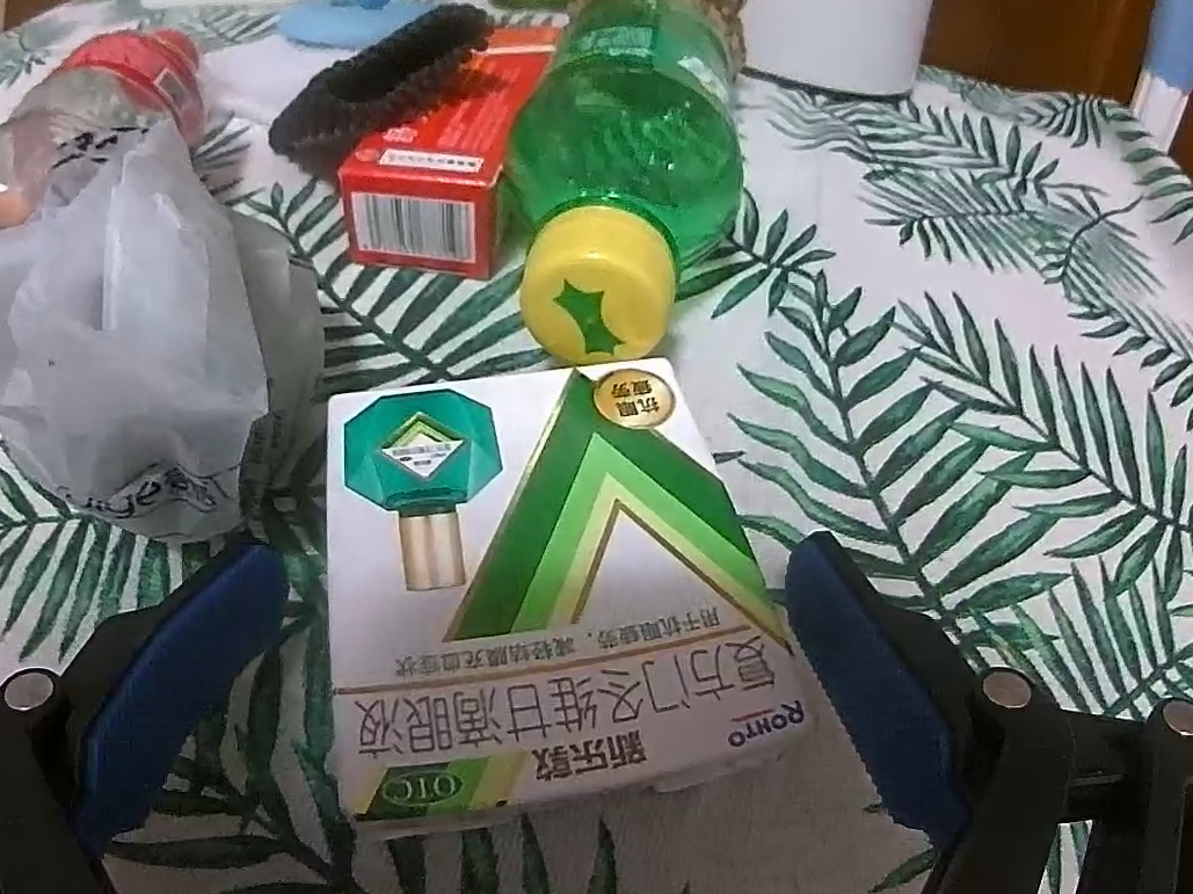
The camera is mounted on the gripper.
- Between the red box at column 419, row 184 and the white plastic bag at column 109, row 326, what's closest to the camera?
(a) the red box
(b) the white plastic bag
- (b)
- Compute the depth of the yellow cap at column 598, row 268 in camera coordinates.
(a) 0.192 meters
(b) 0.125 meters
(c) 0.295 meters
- (b)
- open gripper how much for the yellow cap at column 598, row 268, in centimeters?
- 2.9 centimeters
